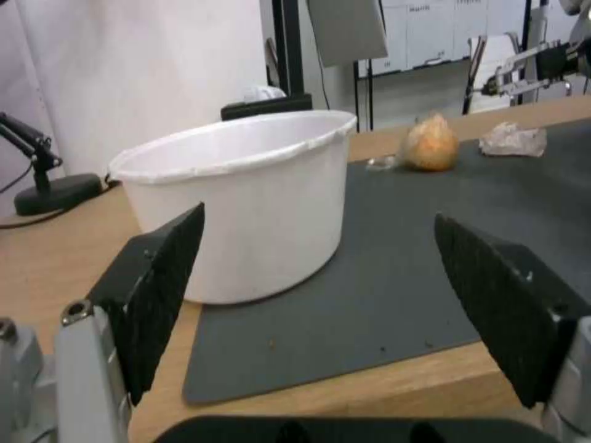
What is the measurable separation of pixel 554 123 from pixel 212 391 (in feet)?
2.406

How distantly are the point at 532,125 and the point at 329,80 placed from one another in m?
2.482

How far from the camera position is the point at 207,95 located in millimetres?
746

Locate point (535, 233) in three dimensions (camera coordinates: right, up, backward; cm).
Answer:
(21.0, -0.8, -25.8)

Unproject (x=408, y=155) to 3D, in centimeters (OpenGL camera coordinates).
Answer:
(17.1, 7.5, -45.1)

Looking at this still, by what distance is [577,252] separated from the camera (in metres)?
0.225

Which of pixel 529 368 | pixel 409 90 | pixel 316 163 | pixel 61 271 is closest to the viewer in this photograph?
pixel 529 368

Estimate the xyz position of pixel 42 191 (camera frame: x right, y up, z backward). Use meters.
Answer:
(-0.490, 0.043, -0.571)

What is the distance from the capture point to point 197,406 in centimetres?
17.5

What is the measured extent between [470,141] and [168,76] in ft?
2.215

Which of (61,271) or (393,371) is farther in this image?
(61,271)

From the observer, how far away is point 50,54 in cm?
69.2

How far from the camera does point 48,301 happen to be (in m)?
0.289

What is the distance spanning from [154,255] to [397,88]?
3.261 meters

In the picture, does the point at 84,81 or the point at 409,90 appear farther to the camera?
the point at 409,90

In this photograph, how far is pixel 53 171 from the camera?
715 millimetres

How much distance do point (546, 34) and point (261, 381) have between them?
145.16 inches

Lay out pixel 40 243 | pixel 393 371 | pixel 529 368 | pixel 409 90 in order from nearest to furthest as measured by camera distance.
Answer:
pixel 529 368 < pixel 393 371 < pixel 40 243 < pixel 409 90

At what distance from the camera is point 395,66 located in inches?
109.56

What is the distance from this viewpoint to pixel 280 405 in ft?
0.549

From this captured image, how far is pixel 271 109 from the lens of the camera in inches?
25.39

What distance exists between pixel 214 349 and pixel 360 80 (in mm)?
2911
